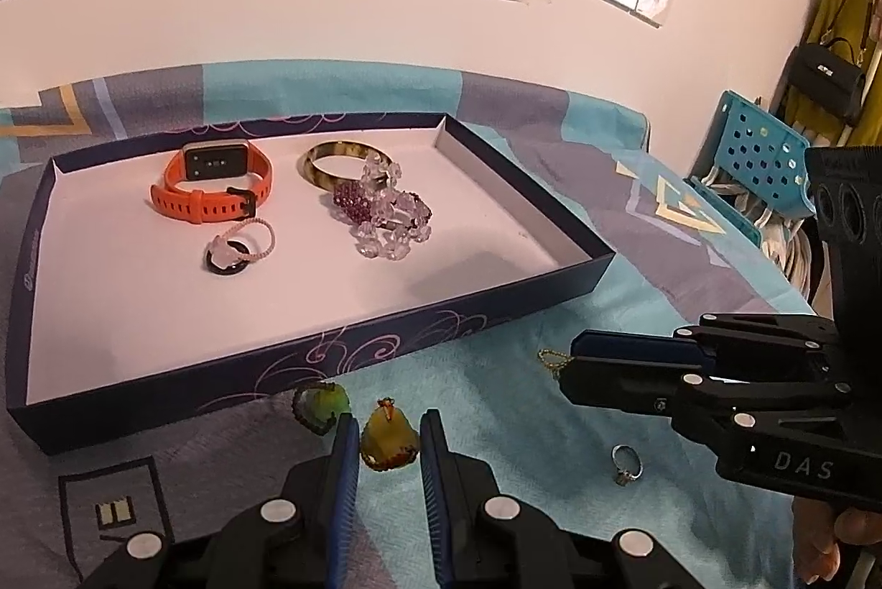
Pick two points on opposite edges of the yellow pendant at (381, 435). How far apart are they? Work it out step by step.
True size ≈ 1.7 cm
Edges: (369, 417), (403, 466)
Apparent size = sqrt((403 - 369)^2 + (466 - 417)^2) = 60 px
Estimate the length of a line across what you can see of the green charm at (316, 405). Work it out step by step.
True size ≈ 2.1 cm
Edges: (299, 422), (339, 384)
Apparent size = sqrt((339 - 299)^2 + (422 - 384)^2) = 55 px
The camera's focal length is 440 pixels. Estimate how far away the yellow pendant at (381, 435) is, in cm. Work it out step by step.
Distance from the camera = focal length * true size / apparent size = 440 * 1.7 / 60 = 12.5 cm
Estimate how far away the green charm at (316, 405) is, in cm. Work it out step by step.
Distance from the camera = focal length * true size / apparent size = 440 * 2.1 / 55 = 16.8 cm
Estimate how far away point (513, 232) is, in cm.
28.3
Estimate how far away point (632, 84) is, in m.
0.524
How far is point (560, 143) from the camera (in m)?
0.416
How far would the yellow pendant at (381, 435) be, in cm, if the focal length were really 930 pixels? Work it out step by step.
Distance from the camera = focal length * true size / apparent size = 930 * 1.7 / 60 = 26.4 cm
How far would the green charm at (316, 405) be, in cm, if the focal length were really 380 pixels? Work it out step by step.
Distance from the camera = focal length * true size / apparent size = 380 * 2.1 / 55 = 14.5 cm
